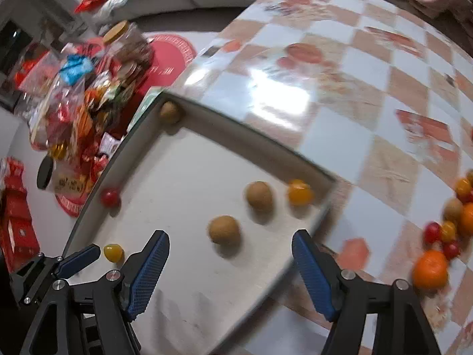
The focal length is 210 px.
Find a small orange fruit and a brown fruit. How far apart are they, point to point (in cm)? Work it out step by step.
Small orange fruit: pixel (299, 191), depth ≈ 16.0 cm
Brown fruit: pixel (260, 199), depth ≈ 16.4 cm
Offset across the image ≈ 3.2 cm
Depth offset = 16.4 - 16.0 = 0.4 cm
Straight-line distance = √(offset across the image² + depth offset²) = √(3.2² + 0.4²) = 3.2 cm
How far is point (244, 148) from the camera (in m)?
0.202
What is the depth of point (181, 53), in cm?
57.4
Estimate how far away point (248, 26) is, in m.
0.260
